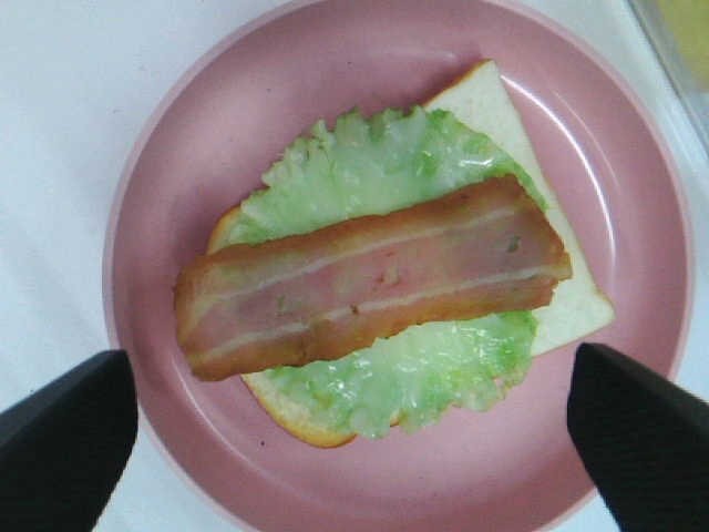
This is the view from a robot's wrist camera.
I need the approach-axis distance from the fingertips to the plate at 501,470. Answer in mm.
71
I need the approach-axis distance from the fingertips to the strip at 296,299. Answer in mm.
49
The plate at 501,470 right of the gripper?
yep
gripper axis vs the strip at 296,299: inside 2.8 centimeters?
yep
